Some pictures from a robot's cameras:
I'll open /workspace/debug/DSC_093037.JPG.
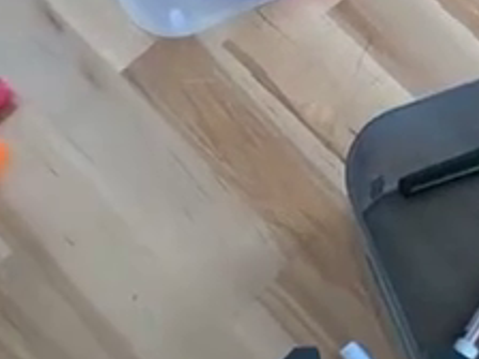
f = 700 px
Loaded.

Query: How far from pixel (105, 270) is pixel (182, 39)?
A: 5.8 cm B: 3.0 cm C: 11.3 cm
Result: C
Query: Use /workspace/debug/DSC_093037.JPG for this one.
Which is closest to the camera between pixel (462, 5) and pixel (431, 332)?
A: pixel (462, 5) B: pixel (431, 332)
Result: B
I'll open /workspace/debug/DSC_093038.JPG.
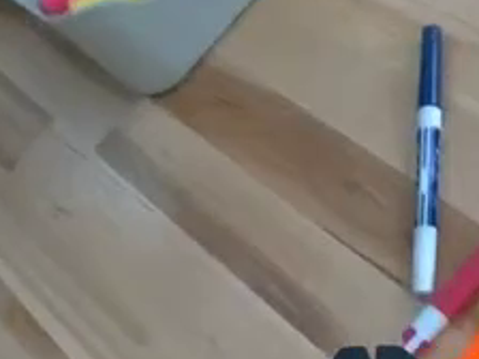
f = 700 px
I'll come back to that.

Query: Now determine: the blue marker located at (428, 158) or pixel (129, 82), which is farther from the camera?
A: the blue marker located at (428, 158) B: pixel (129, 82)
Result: B
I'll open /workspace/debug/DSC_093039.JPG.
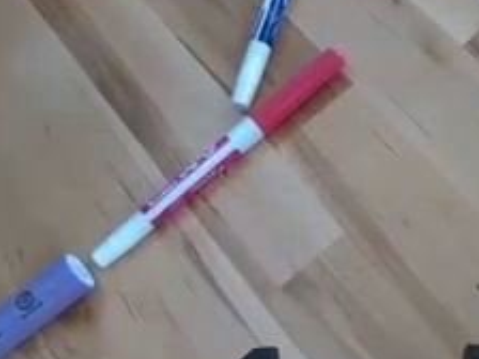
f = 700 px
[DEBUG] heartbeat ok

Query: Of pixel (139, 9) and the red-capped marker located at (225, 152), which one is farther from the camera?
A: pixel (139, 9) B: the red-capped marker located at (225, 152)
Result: A
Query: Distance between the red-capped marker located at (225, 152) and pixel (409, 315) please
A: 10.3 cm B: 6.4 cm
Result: A
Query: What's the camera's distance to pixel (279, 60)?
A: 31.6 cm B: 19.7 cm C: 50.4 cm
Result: A
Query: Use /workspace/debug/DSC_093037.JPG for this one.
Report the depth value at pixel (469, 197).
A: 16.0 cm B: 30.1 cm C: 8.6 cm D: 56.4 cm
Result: B
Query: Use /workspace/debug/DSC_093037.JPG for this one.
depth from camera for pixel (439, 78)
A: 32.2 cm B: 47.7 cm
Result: A
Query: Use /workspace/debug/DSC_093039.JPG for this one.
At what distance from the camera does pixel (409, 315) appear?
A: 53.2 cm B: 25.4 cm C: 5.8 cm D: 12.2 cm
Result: B
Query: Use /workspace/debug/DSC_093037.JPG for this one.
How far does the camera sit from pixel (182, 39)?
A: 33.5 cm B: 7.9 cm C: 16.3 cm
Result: A
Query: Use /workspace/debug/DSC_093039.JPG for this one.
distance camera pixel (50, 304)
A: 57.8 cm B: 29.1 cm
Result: B
